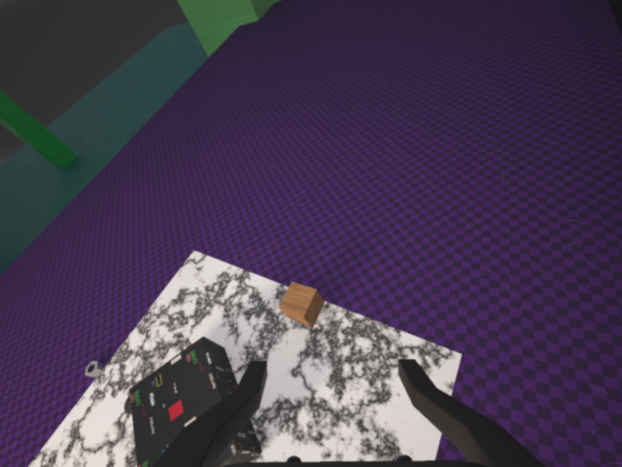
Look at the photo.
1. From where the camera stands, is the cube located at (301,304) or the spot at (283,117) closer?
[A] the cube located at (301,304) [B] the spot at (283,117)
A
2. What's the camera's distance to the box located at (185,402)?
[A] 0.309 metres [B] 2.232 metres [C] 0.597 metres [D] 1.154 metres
A
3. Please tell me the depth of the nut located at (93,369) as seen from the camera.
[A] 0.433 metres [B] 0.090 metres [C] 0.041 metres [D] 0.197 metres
A
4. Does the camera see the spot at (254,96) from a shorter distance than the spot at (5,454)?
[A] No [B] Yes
A
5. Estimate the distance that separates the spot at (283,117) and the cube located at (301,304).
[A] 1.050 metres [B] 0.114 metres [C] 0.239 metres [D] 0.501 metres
D
